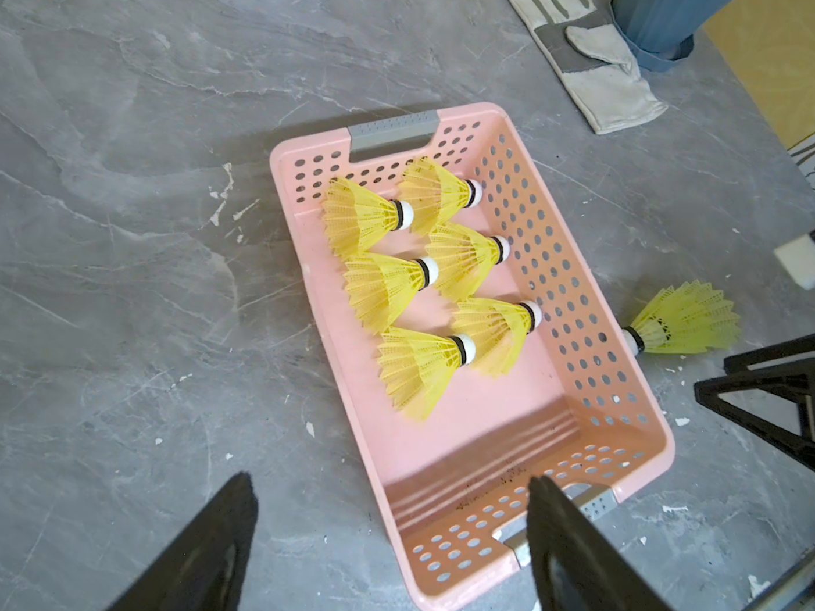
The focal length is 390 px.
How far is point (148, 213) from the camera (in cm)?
32.8
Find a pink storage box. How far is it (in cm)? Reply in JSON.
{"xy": [568, 420], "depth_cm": 34.9}
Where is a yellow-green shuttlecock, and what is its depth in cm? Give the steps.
Position in the image: (386, 281)
Edges: (359, 254), (408, 303)
Span in pixels = √((408 - 359)² + (303 - 254)²) = 69 px
Actual span ≈ 5.4 cm
Depth = focal length × actual span / span in pixels = 390 × 5.4 / 69 = 30.5 cm
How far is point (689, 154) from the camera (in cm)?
50.2
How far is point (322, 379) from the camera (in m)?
0.316
